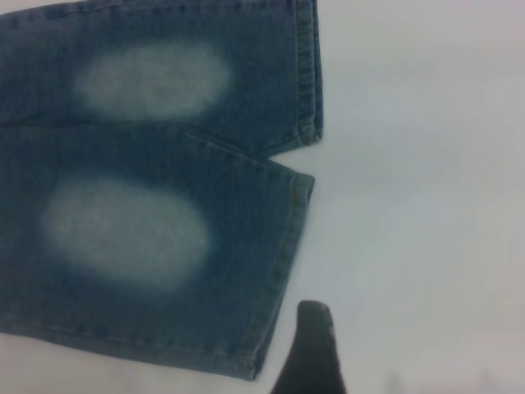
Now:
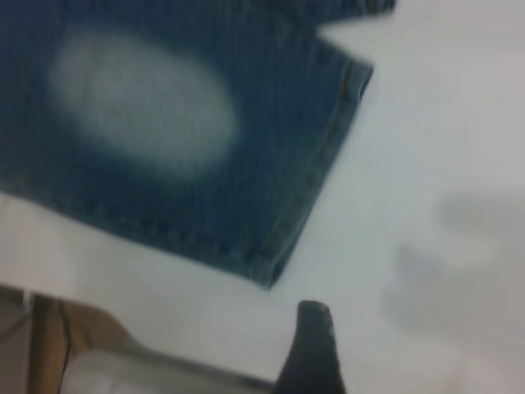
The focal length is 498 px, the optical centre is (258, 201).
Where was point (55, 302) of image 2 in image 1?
out of view
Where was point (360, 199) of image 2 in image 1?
[323, 284]
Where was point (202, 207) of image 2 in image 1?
[184, 313]
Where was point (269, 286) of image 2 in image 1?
[253, 378]
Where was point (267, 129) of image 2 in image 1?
[236, 237]
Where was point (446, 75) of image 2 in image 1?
[372, 177]
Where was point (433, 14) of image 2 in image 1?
[353, 136]
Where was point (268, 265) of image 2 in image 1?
[250, 356]
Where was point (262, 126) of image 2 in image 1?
[231, 235]
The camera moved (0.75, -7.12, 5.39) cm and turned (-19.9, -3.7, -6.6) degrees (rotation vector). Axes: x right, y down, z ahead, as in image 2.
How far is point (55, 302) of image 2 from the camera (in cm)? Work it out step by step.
Match in image 1: out of view, so can't triangulate
Depth by eye ≈ 45.4 cm
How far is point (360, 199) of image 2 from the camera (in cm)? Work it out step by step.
Match in image 1: (323, 284)
Lens distortion: small
Corrected for the turn = (323, 284) rotated by (19.9, 3.7, 6.6) degrees = (356, 119)
Shift in y = 119 - 199 = -80 px
Pixels from centre = 119 - 201 = -82 px
Depth = (focal length · move down - pixels from centre · move ahead) / shift = (498 · (-7.12) - (-82) · 5.39) / (-80) = (-3545.76 - (-441.98)) / (-80) = -3103.78 / (-80) = 38.8 cm
